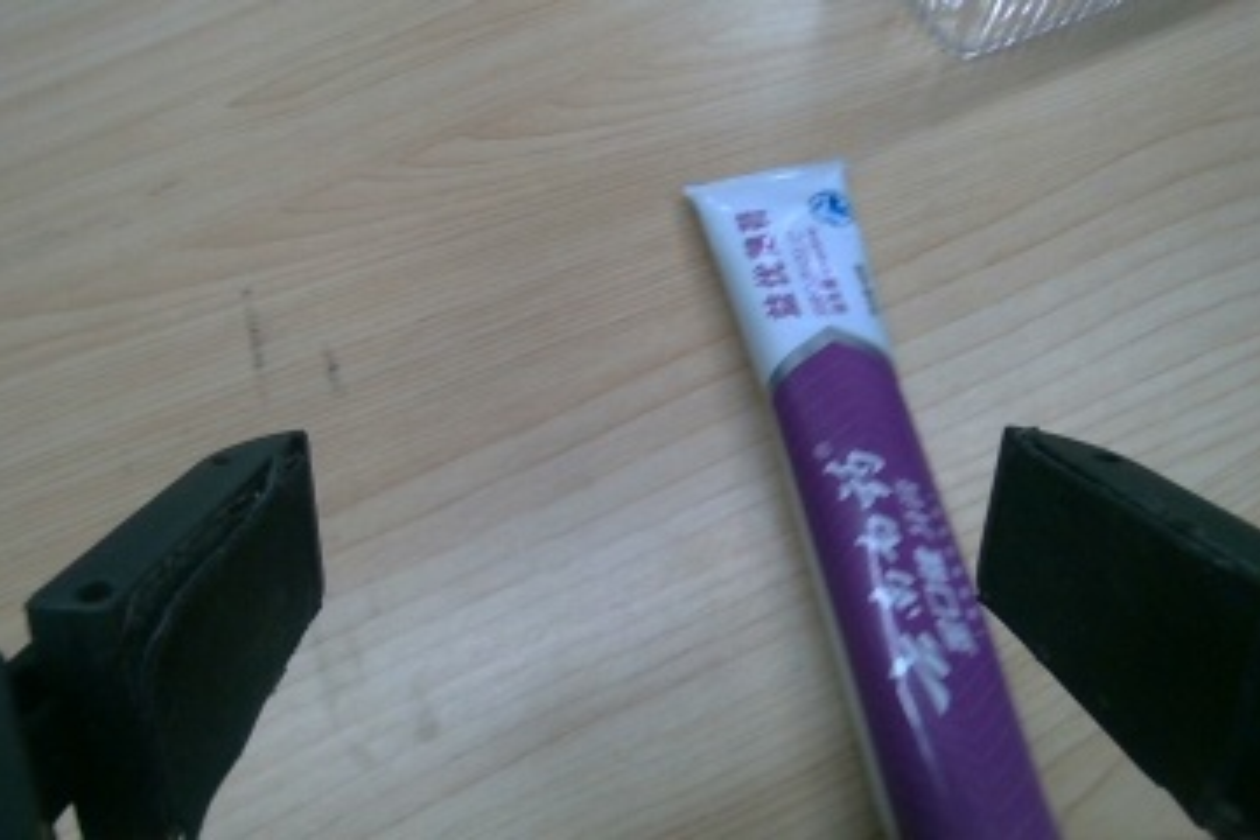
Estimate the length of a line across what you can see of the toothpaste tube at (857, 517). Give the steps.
Real size ≈ 2.8 cm
Edge pixels: (810, 533), (936, 492)
Size in the image = sqrt((936 - 810)^2 + (533 - 492)^2) = 133 px
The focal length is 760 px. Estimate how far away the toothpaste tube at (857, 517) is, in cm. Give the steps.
Distance from the camera = focal length * real size / size in the image = 760 * 2.8 / 133 = 16.0 cm
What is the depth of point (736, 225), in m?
0.204
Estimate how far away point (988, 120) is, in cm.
22.3
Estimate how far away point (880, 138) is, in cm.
22.6
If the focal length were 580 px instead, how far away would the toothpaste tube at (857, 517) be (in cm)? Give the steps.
Distance from the camera = focal length * real size / size in the image = 580 * 2.8 / 133 = 12.2 cm
